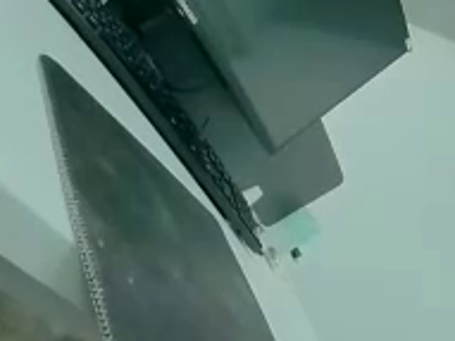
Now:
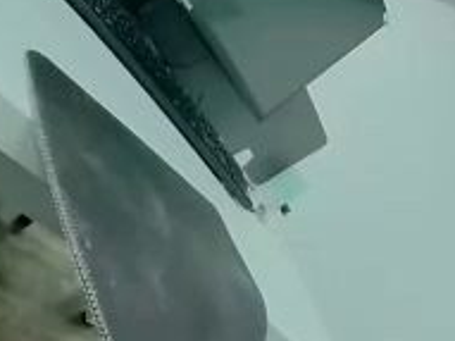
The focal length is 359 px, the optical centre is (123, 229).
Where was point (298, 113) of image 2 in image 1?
[312, 147]
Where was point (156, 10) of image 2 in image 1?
[158, 28]
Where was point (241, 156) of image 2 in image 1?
[250, 193]
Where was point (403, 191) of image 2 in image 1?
[419, 236]
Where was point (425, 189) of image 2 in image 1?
[441, 234]
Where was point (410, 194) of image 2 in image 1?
[427, 239]
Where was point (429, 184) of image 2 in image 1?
[446, 229]
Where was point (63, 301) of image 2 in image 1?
out of view
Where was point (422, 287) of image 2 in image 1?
[440, 338]
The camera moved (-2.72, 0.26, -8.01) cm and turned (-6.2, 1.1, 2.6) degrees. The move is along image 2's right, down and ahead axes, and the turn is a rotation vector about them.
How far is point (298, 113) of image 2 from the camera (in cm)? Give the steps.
Same point in image 1: (312, 147)
Lens distortion: too large to triangulate
Estimated depth ≈ 80.6 cm
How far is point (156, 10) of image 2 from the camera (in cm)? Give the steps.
Same point in image 1: (158, 28)
Lens distortion: too large to triangulate
Estimated depth ≈ 58.4 cm
